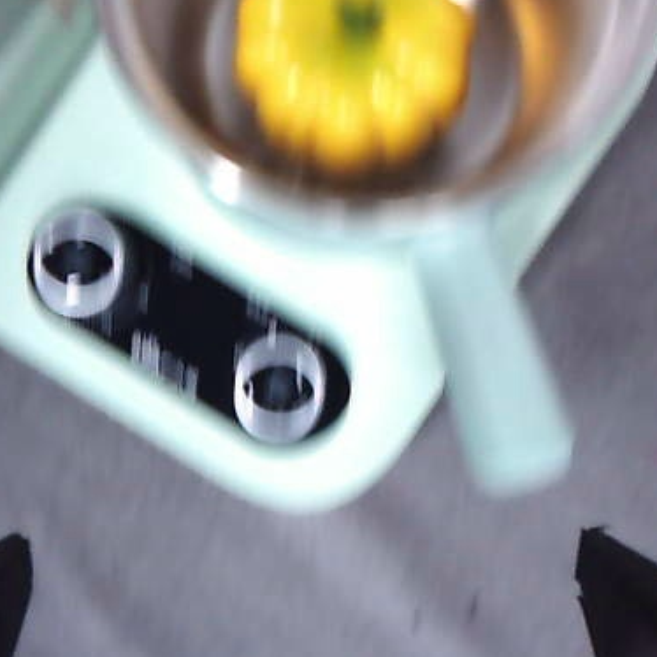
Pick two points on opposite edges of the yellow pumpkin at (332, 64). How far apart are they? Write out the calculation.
True span: about 7.4 cm
Edges: (234, 64), (469, 64)
Span in pixels = 469 - 234 = 235 px
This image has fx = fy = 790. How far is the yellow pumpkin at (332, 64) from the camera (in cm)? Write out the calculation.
Depth = focal length * true span / span in pixels = 790 * 7.4 / 235 = 24.9 cm
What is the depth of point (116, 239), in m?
0.279
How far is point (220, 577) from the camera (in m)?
0.352
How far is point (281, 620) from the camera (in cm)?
35.1
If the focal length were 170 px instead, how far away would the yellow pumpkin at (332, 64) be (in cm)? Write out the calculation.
Depth = focal length * true span / span in pixels = 170 * 7.4 / 235 = 5.4 cm
